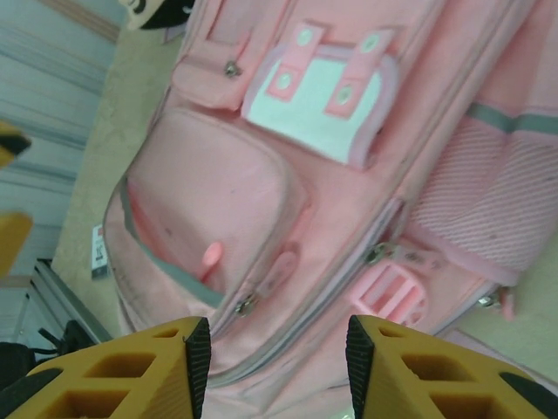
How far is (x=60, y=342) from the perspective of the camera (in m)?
0.529

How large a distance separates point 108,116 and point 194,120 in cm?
38.7

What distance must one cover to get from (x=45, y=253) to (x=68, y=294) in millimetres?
170

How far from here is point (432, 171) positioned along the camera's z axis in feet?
0.610

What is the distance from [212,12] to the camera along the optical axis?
0.324 meters

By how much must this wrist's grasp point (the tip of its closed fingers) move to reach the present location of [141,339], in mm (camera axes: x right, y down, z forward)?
(-32, -6, -18)

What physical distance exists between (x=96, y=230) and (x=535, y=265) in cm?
56.5

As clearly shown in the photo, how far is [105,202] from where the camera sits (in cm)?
55.1

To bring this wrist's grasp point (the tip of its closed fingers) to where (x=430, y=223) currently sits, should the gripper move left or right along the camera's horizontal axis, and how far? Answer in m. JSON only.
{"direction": "right", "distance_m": 0.078}

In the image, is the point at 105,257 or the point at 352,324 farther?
the point at 105,257

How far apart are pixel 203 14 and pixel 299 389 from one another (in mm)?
337

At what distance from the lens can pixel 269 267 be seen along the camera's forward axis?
19.6 cm

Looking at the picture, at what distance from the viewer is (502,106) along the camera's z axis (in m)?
0.180

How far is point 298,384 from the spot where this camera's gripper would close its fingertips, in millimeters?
124

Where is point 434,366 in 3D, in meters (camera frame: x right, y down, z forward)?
(0.033, 0.033, 0.072)

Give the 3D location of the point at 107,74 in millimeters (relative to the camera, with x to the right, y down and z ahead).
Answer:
(-321, -248, 627)

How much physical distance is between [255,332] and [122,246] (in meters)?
0.139

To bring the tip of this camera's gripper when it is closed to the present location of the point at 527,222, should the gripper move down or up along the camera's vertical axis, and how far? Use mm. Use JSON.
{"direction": "up", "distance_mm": 29}

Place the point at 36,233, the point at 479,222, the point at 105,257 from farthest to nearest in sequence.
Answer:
the point at 36,233 > the point at 105,257 > the point at 479,222

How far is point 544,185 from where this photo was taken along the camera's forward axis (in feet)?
0.530

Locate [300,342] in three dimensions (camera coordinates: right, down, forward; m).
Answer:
(0.011, 0.076, 0.193)

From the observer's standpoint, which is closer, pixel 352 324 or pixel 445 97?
pixel 352 324

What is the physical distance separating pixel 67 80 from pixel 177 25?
0.942 ft

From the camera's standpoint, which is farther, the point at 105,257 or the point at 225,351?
the point at 105,257

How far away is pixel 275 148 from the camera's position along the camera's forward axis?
0.801 feet

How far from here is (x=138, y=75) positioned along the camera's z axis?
1.812 ft

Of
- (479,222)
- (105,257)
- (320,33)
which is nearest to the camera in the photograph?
(479,222)
